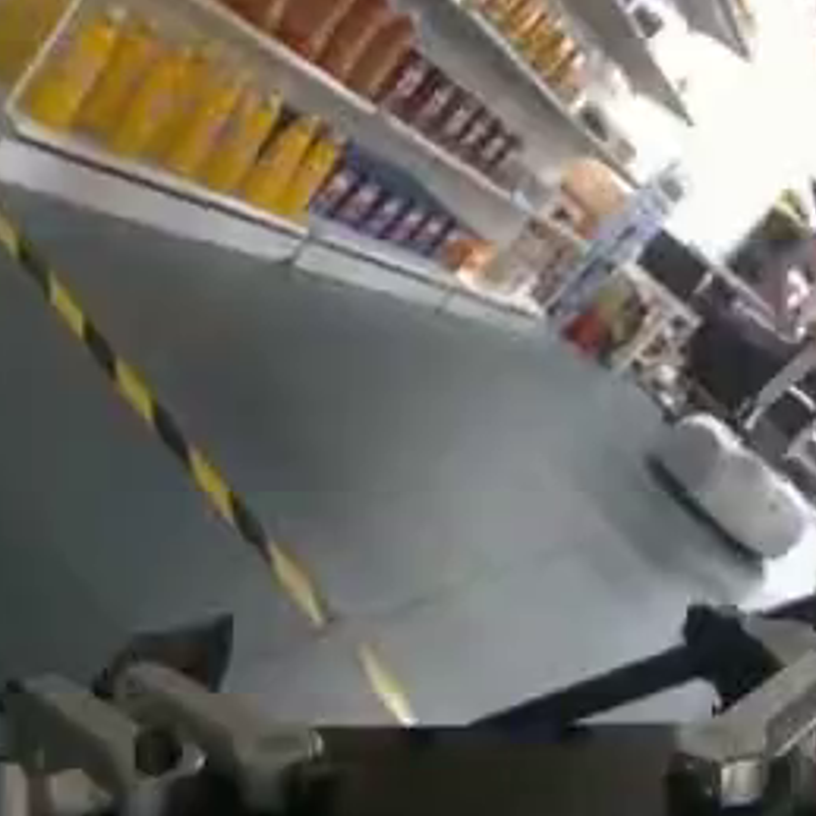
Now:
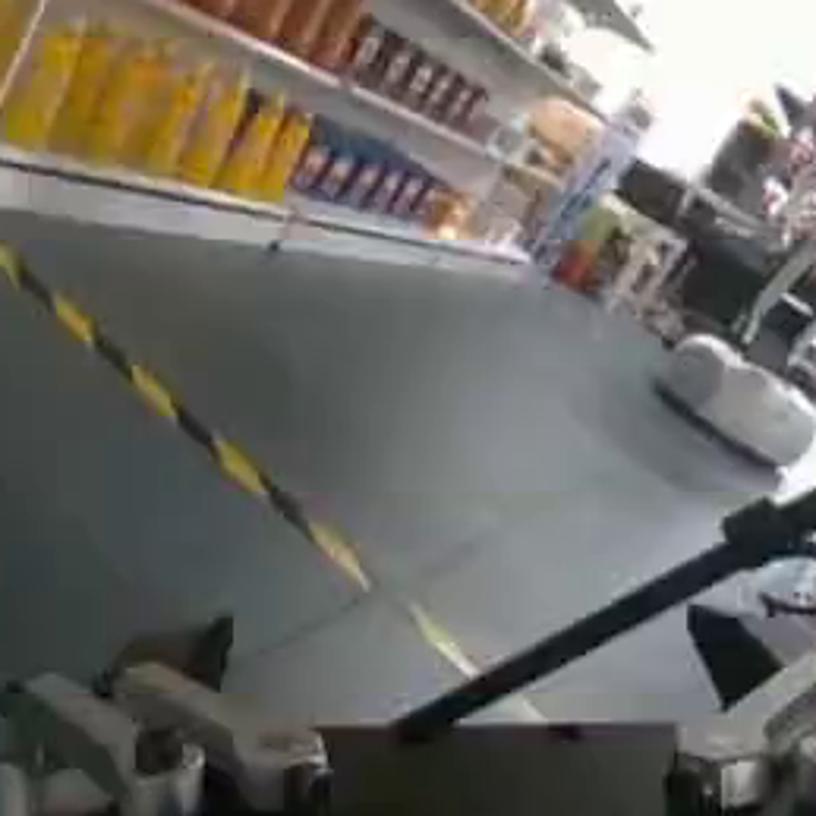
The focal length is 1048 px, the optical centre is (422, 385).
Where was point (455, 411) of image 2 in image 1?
[442, 455]
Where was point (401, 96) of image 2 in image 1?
[435, 133]
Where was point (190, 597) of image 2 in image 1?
[143, 613]
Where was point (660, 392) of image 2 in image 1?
[653, 466]
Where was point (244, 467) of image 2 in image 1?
[215, 484]
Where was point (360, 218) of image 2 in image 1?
[378, 248]
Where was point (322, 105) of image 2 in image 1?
[355, 130]
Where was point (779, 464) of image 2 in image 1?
[764, 556]
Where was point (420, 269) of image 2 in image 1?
[431, 307]
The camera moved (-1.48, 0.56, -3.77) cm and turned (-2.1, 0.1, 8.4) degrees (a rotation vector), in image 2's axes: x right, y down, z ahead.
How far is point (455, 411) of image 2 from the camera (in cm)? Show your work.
Same point in image 1: (442, 455)
Lens distortion: small
Without the rotation = (442, 455) rotated by (2.1, -0.1, -8.4) degrees = (447, 413)
Shift in x = 447 - 455 = -8 px, too small to triangulate
Depth by eye ~ 229.0 cm
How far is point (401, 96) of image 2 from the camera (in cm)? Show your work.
Same point in image 1: (435, 133)
Lens distortion: small
Without the rotation = (435, 133) rotated by (2.1, -0.1, -8.4) degrees = (393, 93)
Shift in x = 393 - 401 = -8 px, too small to triangulate
Depth by eye ~ 277.9 cm
